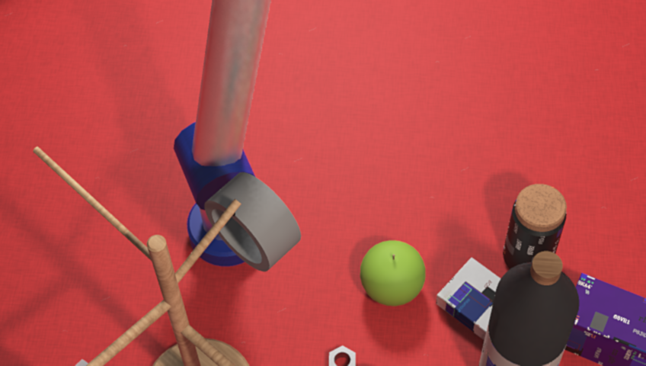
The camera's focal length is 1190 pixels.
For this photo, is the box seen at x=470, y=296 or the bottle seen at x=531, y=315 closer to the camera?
the bottle

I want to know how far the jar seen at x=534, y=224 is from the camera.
5 ft

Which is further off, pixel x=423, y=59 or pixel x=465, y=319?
pixel x=423, y=59

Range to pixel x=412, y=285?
5 ft

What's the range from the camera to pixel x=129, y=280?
5 ft

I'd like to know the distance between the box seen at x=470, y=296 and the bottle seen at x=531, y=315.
1 ft

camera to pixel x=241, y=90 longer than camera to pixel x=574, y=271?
no

